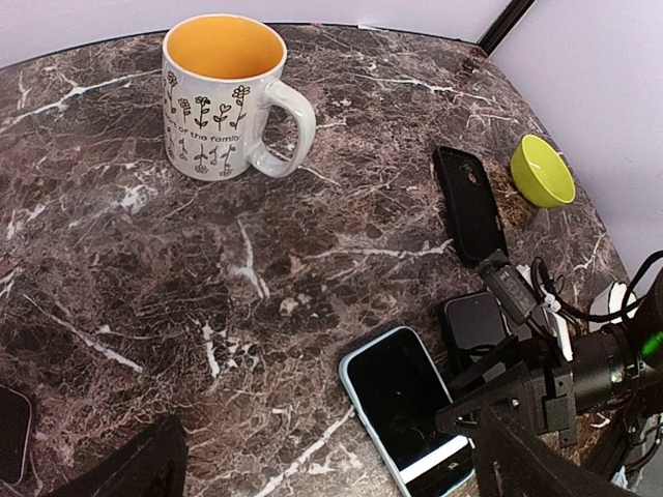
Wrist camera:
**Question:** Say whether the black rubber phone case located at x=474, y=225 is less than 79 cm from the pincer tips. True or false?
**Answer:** True.

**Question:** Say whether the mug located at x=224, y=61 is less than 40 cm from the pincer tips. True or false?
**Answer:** True.

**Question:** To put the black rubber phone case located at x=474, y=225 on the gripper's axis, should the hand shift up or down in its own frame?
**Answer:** Down.

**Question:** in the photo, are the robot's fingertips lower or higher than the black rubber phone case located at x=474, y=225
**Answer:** Lower.

